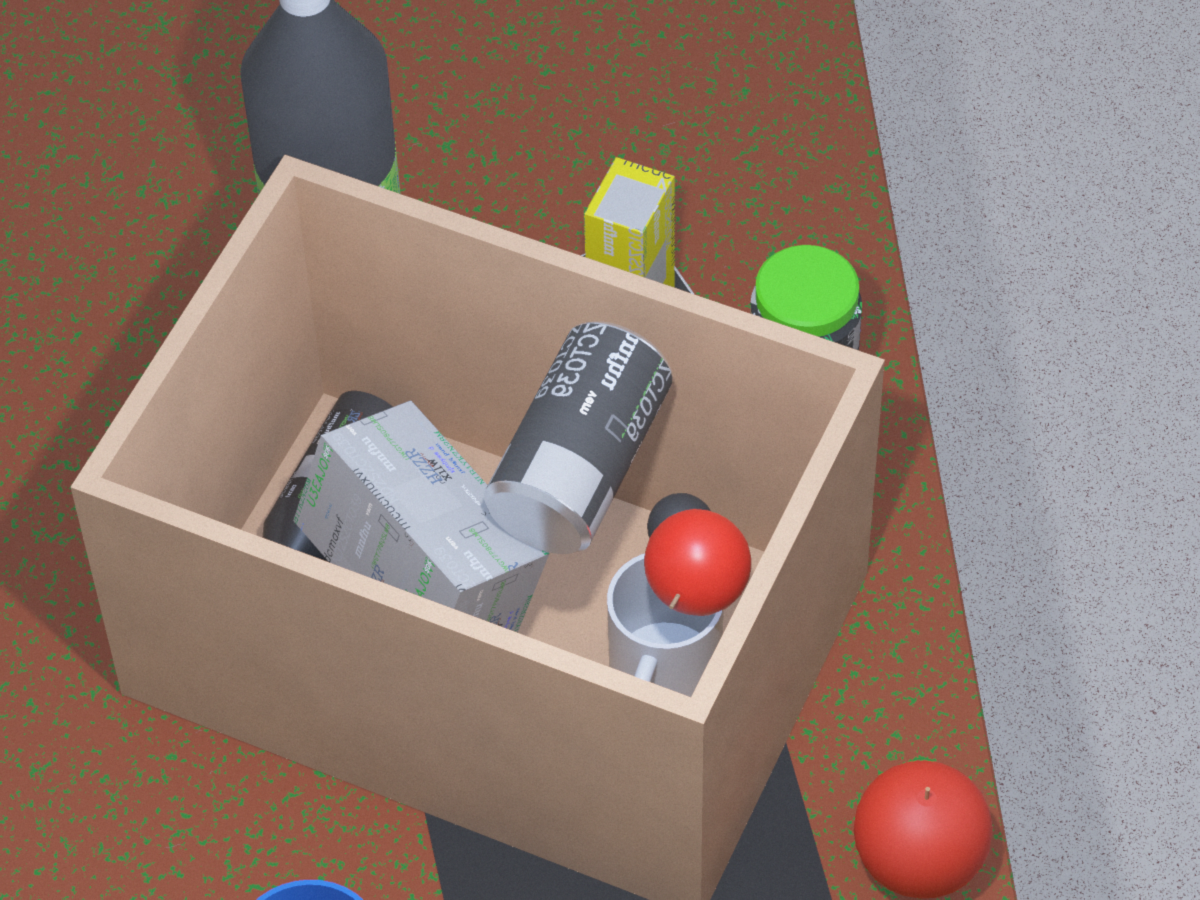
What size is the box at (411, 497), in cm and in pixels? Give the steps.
Real span ≈ 12.3 cm
Endpoints: (313, 460), (510, 534)
Span in the image = √((510 - 313)² + (534 - 460)²) = 210 px
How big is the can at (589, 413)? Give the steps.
Real span ≈ 13.4 cm
Endpoints: (524, 542), (632, 331)
Span in the image = √((632 - 524)² + (542 - 331)²) = 237 px
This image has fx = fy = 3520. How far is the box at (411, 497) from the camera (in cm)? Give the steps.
Depth = focal length · real span / span in the image = 3520 · 12.3 / 210 = 206.2 cm
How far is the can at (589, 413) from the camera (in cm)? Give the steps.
Depth = focal length · real span / span in the image = 3520 · 13.4 / 237 = 199.0 cm
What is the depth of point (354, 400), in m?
2.185
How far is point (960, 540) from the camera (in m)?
3.191
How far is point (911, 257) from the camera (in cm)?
338.0
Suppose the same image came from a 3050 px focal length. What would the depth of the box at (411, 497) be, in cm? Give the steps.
Depth = focal length · real span / span in the image = 3050 · 12.3 / 210 = 178.6 cm
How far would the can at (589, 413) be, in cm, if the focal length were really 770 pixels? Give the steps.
Depth = focal length · real span / span in the image = 770 · 13.4 / 237 = 43.5 cm
